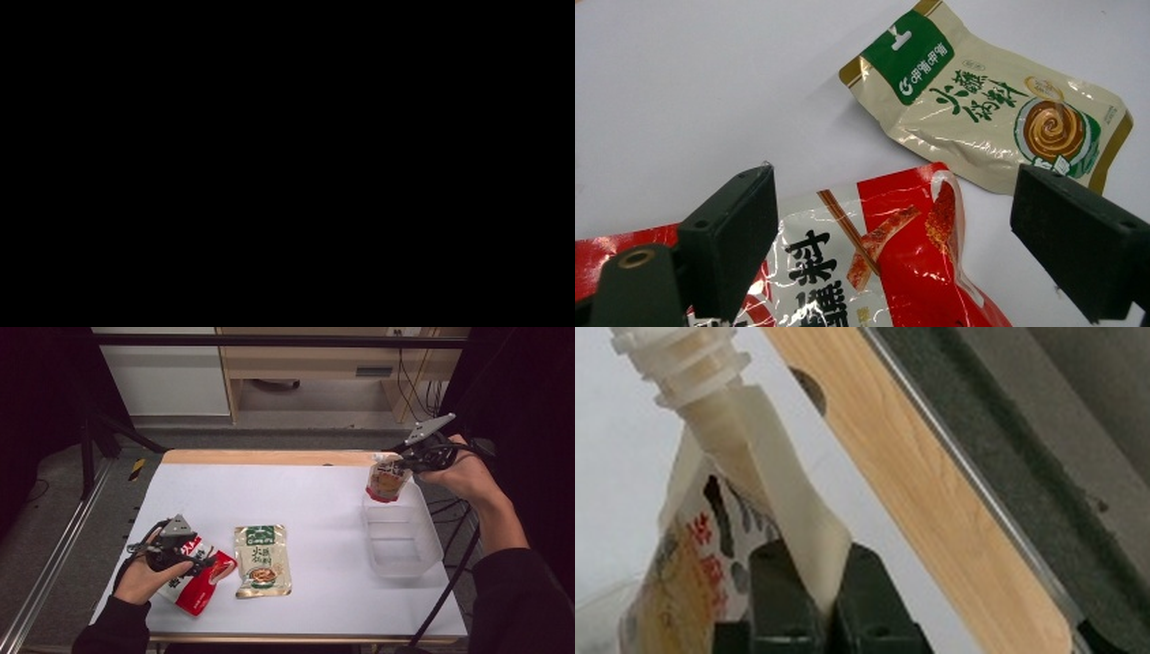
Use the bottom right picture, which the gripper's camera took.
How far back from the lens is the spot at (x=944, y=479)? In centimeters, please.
44.6 centimeters

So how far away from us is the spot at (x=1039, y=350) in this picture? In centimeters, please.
158.5 centimeters

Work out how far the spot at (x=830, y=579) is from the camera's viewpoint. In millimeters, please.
91 millimeters

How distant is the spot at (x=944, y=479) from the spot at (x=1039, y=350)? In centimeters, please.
123.6 centimeters

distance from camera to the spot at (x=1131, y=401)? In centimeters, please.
167.0 centimeters

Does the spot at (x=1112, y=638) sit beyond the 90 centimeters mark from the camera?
yes

